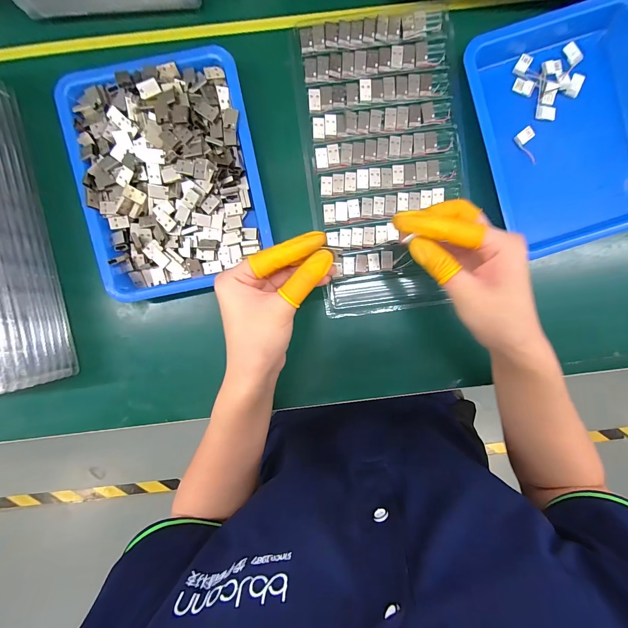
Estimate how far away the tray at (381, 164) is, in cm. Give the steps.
Endpoints: (371, 18), (401, 310)
Actual span ≈ 30.2 cm
Span in pixels = √((401 - 371)² + (310 - 18)²) = 294 px
Focal length ≈ 300 px
Depth = focal length · actual span / span in pixels = 300 · 30.2 / 294 = 30.8 cm
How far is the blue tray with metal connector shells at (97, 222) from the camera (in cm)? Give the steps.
Endpoints: (145, 57), (195, 291)
Actual span ≈ 23.7 cm
Span in pixels = √((195 - 145)² + (291 - 57)²) = 239 px
Depth = focal length · actual span / span in pixels = 300 · 23.7 / 239 = 29.7 cm
